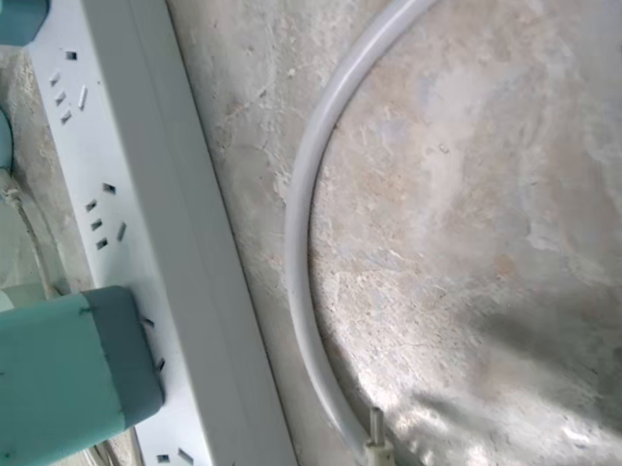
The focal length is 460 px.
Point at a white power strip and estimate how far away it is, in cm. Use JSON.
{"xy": [104, 51], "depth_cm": 14.3}
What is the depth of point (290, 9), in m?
0.14
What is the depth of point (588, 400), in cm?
10.8
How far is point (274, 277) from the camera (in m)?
0.16
